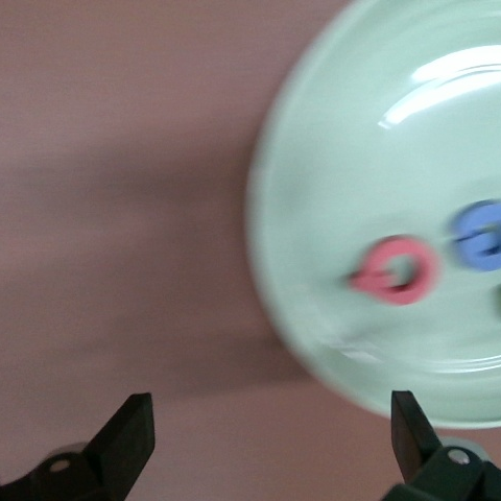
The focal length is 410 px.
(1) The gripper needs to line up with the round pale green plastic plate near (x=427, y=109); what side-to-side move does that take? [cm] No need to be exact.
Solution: 6cm right
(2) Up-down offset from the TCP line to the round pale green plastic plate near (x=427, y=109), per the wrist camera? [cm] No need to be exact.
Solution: 12cm up
